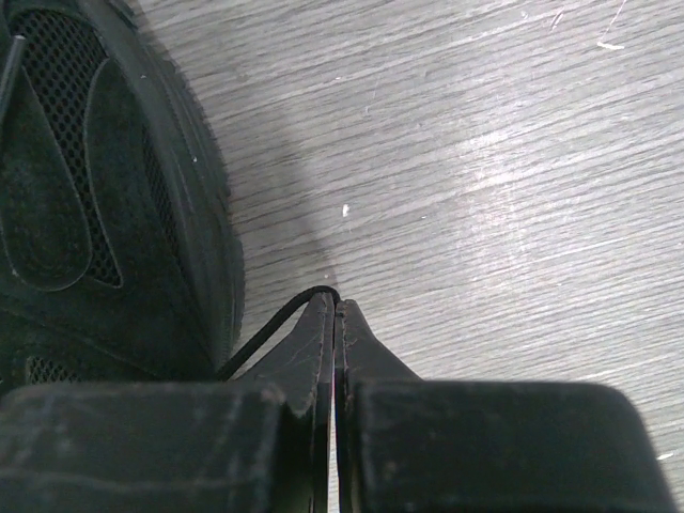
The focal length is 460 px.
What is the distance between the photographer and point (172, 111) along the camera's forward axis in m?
0.128

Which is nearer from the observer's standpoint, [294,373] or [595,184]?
[294,373]

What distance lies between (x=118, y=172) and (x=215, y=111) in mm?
48

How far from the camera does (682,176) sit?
0.153 metres

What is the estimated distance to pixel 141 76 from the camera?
11.8 cm

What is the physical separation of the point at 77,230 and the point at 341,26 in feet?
0.308

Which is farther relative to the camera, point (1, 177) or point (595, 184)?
point (595, 184)

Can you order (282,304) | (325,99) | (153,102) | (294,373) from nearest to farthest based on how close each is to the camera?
(294,373), (153,102), (325,99), (282,304)

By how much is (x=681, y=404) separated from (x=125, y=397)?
217 mm

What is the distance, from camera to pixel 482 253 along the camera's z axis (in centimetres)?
16.1

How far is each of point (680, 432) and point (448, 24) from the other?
0.600 ft

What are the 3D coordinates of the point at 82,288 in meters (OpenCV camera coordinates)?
(-0.057, 0.007, 0.100)

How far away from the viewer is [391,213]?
0.512ft

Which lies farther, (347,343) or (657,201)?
(657,201)

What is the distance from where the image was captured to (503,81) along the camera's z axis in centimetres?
14.4

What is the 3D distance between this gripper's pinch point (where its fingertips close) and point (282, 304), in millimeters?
25

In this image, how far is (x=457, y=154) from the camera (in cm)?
15.0

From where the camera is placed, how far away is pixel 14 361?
0.096 meters

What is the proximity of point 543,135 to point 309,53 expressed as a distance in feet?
0.259

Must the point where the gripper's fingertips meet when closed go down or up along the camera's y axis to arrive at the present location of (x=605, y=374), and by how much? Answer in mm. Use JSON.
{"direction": "down", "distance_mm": 28}

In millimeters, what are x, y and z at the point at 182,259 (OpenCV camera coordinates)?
(-43, 1, 123)

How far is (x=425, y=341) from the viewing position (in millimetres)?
171

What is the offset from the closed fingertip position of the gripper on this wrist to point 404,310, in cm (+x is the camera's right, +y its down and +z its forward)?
(2.5, 0.2, 1.8)

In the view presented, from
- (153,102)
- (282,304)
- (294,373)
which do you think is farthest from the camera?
(282,304)

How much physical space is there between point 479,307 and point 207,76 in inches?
4.72

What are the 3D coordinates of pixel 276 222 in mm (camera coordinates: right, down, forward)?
(-22, -11, 157)

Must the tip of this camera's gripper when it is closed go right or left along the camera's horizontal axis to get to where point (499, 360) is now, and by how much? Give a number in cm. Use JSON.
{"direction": "right", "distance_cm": 6.2}
